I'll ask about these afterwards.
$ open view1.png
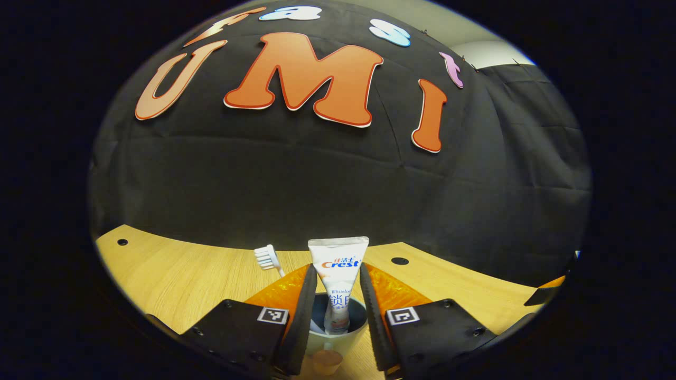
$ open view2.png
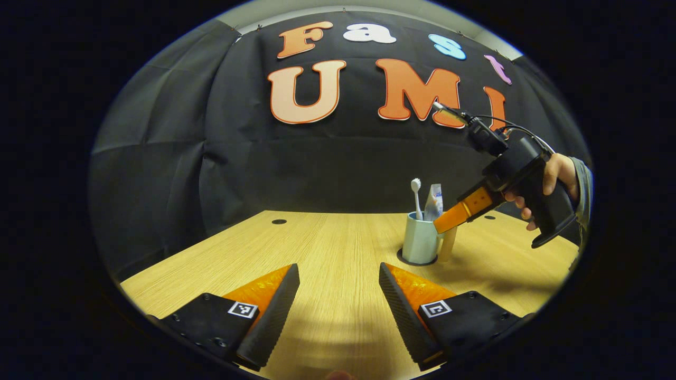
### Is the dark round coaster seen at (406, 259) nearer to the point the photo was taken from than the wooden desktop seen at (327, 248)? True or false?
true

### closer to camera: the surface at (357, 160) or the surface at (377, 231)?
the surface at (377, 231)

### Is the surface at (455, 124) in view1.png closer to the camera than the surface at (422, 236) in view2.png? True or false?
false

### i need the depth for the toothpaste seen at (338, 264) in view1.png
roughly 0.127 meters

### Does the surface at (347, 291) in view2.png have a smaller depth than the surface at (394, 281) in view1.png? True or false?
false

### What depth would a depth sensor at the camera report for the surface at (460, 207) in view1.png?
roughly 0.604 meters

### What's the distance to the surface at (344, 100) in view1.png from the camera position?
roughly 0.385 meters

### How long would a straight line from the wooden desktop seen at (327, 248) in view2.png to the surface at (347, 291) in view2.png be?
roughly 0.172 meters

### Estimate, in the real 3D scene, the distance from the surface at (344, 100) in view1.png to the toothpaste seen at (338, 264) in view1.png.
roughly 0.434 meters

